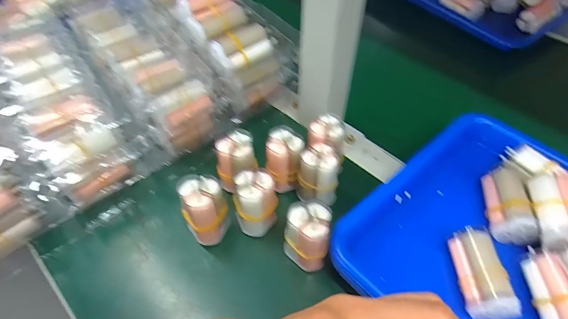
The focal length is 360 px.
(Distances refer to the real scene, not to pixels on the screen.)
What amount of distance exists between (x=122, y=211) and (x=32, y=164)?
9.0cm

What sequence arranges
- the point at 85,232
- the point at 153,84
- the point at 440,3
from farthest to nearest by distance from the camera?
1. the point at 440,3
2. the point at 153,84
3. the point at 85,232

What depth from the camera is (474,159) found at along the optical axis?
1.226 feet

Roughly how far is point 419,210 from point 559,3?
0.456 metres

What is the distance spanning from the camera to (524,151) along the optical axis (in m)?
0.351

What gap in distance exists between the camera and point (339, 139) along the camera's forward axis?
35.0 cm

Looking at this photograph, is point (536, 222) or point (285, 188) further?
point (285, 188)

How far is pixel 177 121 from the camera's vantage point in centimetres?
37.3

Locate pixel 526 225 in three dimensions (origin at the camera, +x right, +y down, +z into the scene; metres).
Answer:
(0.203, 0.055, 0.302)

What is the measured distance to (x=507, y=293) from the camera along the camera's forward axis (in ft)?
0.859

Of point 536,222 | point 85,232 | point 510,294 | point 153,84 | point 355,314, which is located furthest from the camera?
point 153,84

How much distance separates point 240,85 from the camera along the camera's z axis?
39.0 cm

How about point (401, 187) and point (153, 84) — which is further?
point (153, 84)

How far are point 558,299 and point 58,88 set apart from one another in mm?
494

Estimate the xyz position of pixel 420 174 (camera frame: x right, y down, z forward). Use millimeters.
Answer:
(136, 15, 360)

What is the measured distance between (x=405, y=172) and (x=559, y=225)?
0.414 ft

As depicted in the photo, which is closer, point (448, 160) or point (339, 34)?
point (339, 34)

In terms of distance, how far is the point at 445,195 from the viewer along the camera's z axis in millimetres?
361

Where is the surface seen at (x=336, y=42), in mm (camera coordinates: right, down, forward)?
(48, -108, 330)

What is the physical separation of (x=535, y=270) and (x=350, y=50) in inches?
9.74

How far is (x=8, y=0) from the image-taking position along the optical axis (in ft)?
1.754

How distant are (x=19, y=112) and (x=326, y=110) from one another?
30.0cm

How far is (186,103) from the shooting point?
0.368 meters
